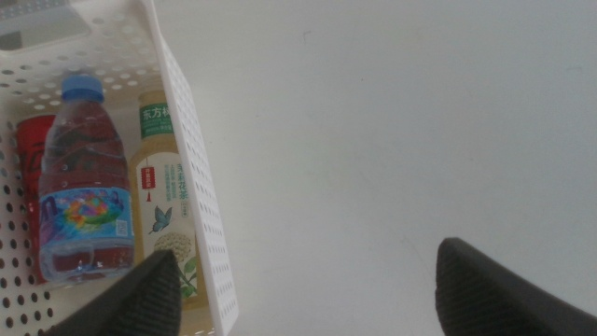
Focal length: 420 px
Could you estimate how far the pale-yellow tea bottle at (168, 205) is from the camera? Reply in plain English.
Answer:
I'd say 321 mm.
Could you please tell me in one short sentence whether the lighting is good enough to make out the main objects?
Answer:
Yes, the lighting is a little dim but the main objects are easy to make out.
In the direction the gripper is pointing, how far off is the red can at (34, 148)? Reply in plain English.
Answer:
That'd be 234 mm.
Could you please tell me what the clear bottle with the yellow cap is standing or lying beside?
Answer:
Its cap is blue, not yellow; it's beside another bottle.
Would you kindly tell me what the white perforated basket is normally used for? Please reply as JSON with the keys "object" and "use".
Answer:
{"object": "white perforated basket", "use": "holding and organising items"}
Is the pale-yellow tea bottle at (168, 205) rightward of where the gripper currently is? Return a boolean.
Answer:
false
